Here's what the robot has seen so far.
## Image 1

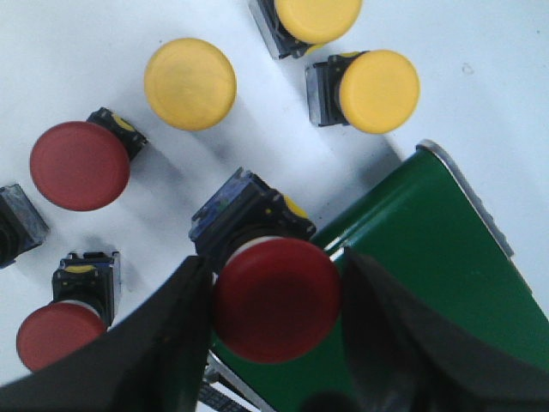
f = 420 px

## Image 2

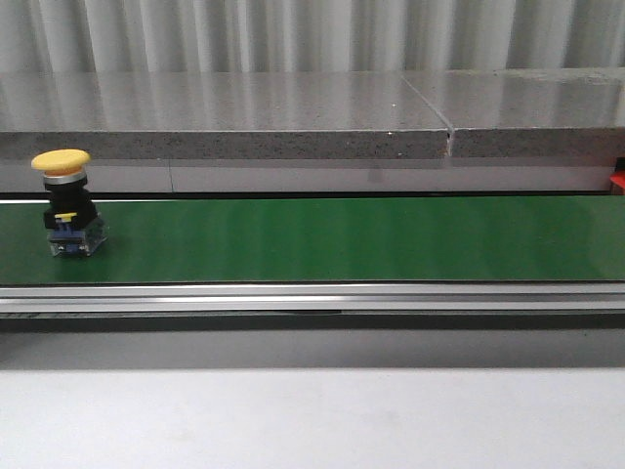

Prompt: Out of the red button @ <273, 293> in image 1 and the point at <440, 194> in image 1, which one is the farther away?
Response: the point at <440, 194> in image 1

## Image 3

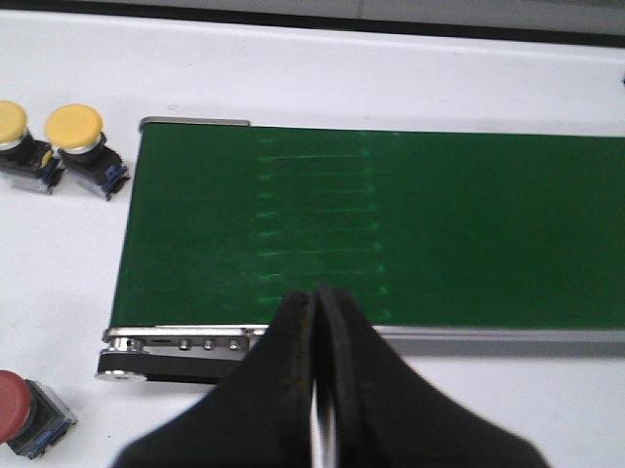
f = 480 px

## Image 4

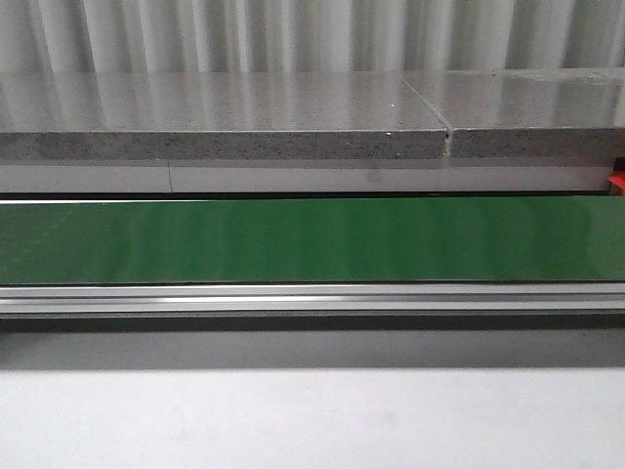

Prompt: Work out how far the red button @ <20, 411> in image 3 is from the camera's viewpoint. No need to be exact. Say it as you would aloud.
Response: twenty-five centimetres

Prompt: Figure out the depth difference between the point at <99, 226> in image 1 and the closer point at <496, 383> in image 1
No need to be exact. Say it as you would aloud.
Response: nineteen centimetres

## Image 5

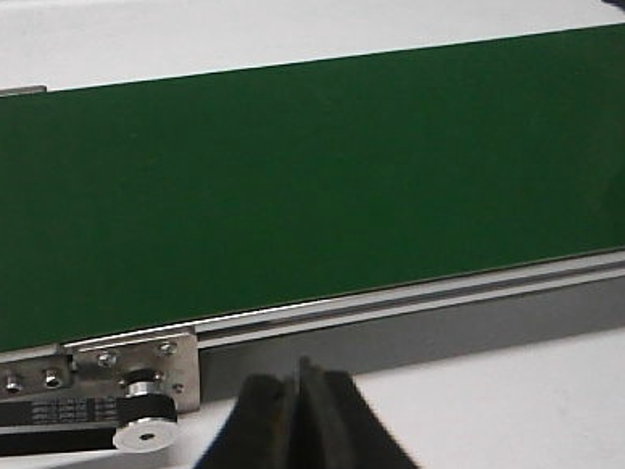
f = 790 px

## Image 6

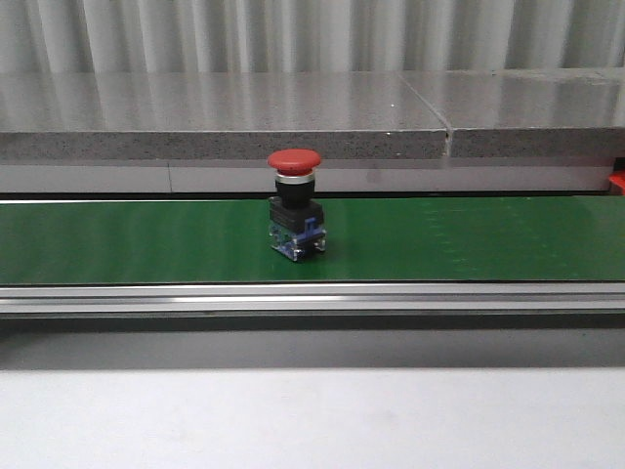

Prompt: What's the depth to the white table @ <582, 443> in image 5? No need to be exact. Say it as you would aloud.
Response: thirty-seven centimetres

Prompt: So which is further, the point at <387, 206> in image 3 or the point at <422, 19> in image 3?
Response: the point at <422, 19> in image 3

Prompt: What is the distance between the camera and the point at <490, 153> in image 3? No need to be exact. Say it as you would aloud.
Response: thirty-six centimetres

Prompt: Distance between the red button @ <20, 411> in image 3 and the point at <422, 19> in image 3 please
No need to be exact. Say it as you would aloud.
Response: forty-eight centimetres

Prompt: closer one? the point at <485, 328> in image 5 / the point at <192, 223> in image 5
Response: the point at <192, 223> in image 5

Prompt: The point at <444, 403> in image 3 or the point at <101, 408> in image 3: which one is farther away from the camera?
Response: the point at <101, 408> in image 3

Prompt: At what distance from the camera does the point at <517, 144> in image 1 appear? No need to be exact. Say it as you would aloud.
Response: thirty centimetres

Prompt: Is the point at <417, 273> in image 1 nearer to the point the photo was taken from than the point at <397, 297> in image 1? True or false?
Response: false

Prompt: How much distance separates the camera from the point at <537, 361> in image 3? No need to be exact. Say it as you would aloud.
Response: thirty-six centimetres

